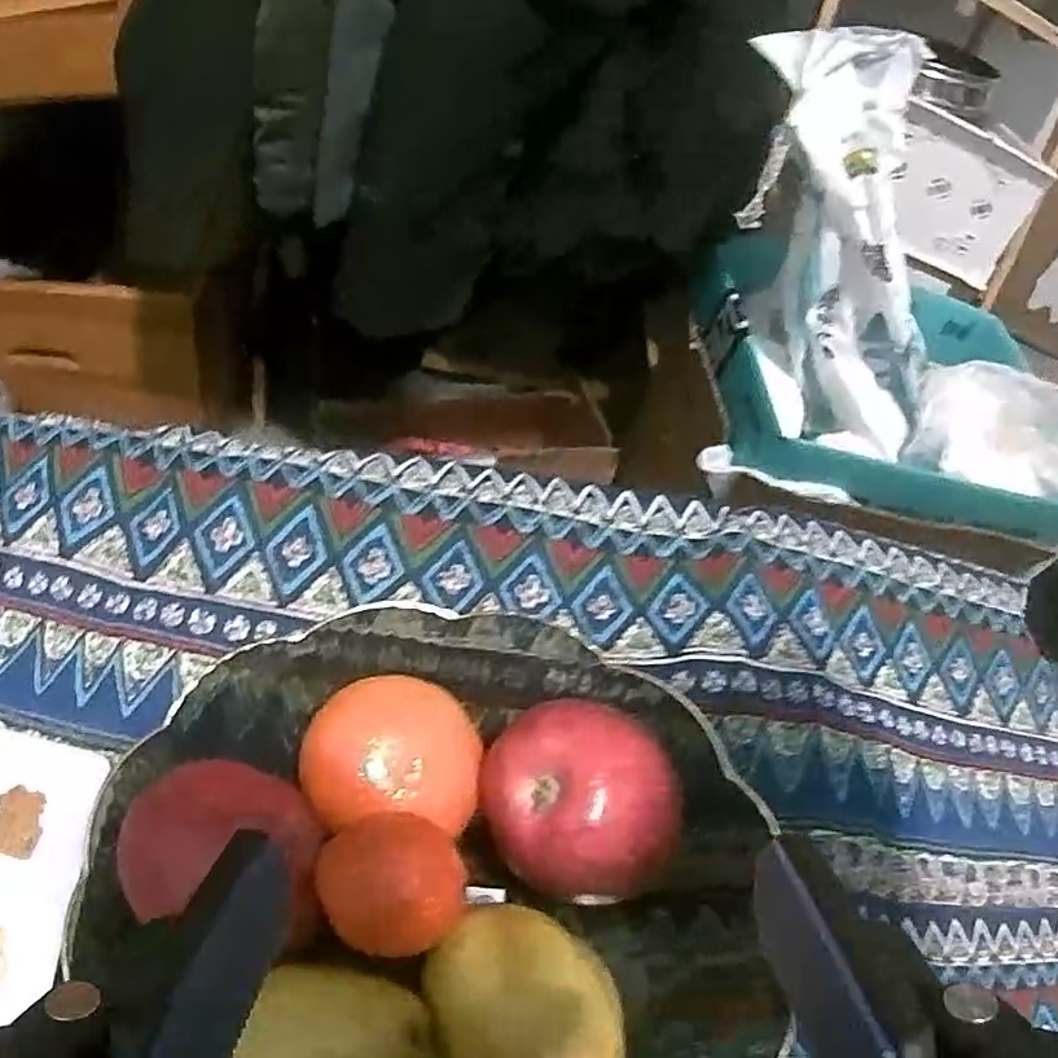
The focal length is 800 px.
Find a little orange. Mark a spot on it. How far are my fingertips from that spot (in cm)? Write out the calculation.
Where the fingertips would meet: pixel (517, 838), depth ≈ 13.1 cm
Little orange: pixel (390, 877), depth ≈ 22.4 cm
Ahead = object depth − fingertip depth = 22.4 − 13.1 = 9.3 cm
Right of the fingertips ≈ -3.7 cm
Down from the fingertips ≈ 3.7 cm
Distance = √(ahead² + right² + down²) = √(9.3² + (-3.7)² + 3.7²) = 10.7 cm
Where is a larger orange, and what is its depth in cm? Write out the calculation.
Location: (390, 742)
Edges: (300, 749), (481, 759)
Span in the image = √((481 − 300)² + (759 − 749)²) = 181 px
Physical span ≈ 6.3 cm
Distance = focal length × physical span ÷ span in the image = 800 × 6.3 ÷ 181 = 27.8 cm
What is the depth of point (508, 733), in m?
0.27
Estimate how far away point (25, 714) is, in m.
0.29
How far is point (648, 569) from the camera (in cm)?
38.0
